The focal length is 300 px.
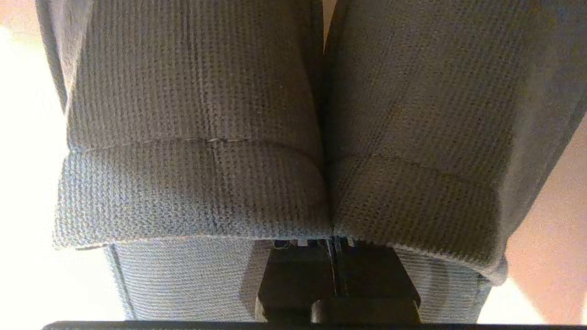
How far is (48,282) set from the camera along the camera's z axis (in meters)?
0.254

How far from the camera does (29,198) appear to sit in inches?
9.77

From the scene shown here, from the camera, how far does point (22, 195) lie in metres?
0.248

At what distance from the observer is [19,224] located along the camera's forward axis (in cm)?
25.1

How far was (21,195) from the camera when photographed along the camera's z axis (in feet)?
0.815

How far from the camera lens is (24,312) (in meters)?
0.258

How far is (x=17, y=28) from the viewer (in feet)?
0.518
